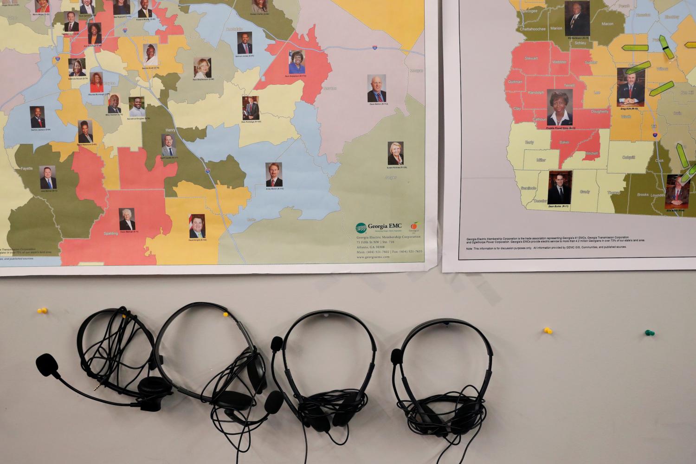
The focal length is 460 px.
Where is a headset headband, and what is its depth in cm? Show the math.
Pixel: (165, 328)
Edges: (163, 377), (229, 310)
Span in the image = √((229 - 163)² + (377 - 310)²) = 94 px
Actual span ≈ 14.4 cm
Distance from the camera = focal length × actual span / span in the image = 460 × 14.4 / 94 = 70.5 cm
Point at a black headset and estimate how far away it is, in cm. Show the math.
Pixel: (226, 379)
Edges: (179, 309), (258, 425)
Span in the image = √((258 - 179)² + (425 - 309)²) = 140 px
Actual span ≈ 21.1 cm
Distance from the camera = focal length × actual span / span in the image = 460 × 21.1 / 140 = 69.3 cm
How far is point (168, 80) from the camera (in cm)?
69.8
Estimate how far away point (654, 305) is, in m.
0.713
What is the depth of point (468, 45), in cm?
68.6
